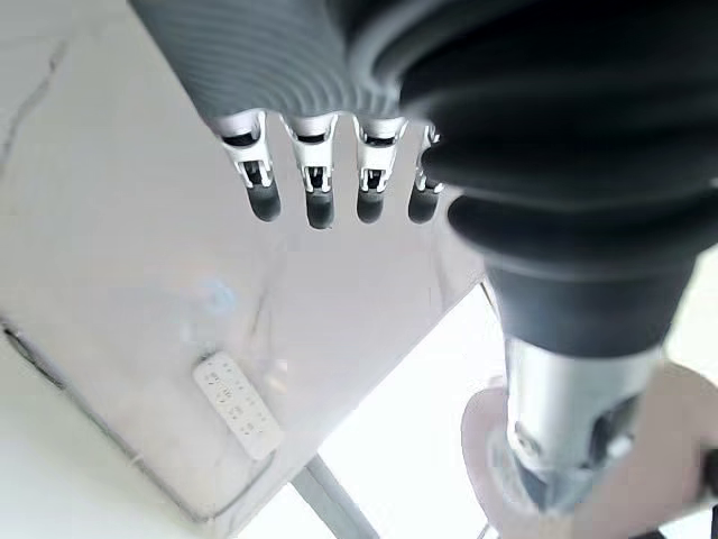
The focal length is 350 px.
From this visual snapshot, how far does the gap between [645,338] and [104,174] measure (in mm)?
711

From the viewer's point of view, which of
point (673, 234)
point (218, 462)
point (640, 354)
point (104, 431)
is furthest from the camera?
point (218, 462)

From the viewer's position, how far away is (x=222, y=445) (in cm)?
64.6

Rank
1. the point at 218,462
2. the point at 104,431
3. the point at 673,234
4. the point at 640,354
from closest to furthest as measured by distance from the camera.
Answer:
the point at 673,234
the point at 640,354
the point at 104,431
the point at 218,462

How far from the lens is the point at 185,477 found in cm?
60.9

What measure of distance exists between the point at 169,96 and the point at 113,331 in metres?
0.416

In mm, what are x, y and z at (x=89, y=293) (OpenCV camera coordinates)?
(-430, 7, 549)

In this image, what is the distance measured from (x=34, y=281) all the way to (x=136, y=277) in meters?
0.127

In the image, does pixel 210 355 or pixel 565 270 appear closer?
pixel 565 270

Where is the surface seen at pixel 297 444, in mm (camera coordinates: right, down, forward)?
(-139, 322, 730)

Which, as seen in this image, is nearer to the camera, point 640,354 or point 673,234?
point 673,234

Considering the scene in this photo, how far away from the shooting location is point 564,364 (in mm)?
92

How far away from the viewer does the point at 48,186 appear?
0.527 m

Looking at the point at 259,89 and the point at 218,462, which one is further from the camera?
the point at 218,462

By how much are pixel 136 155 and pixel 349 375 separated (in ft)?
1.933

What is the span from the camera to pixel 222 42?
66 millimetres

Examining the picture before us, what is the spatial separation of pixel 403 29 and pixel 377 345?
82.1 centimetres

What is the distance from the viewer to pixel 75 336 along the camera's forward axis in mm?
538

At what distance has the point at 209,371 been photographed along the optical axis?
621 mm

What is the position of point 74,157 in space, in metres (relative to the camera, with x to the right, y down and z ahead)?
(-0.450, -0.204, 0.545)

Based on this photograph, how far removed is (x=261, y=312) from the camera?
69.9cm

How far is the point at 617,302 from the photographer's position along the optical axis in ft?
0.240

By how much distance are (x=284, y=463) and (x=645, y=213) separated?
776 mm
